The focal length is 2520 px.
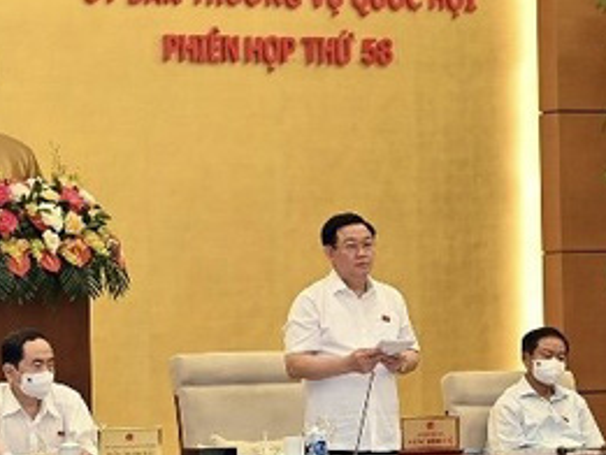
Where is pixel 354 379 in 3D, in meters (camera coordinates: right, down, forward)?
(0.17, 0.52, 8.61)

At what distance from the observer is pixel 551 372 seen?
28.0ft

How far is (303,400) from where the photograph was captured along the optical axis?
847 cm

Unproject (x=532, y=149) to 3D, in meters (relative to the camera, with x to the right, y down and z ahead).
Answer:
(1.01, -0.34, 11.11)

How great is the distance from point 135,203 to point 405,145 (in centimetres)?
128

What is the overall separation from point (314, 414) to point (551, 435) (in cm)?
81

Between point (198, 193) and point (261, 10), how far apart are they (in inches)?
32.4

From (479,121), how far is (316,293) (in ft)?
8.63

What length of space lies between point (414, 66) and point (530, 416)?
2771 mm

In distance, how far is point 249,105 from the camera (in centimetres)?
1055

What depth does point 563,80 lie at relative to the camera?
10.9m

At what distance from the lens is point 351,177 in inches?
423

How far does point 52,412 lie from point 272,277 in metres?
2.67

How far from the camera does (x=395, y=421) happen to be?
8652 mm

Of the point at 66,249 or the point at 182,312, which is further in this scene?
the point at 182,312

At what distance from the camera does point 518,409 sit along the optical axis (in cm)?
850

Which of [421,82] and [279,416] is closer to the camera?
[279,416]

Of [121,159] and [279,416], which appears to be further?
[121,159]

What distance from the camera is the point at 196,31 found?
1046cm

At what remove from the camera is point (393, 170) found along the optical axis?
10.8 m

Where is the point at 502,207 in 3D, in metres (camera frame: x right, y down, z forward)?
(0.87, -0.09, 11.07)
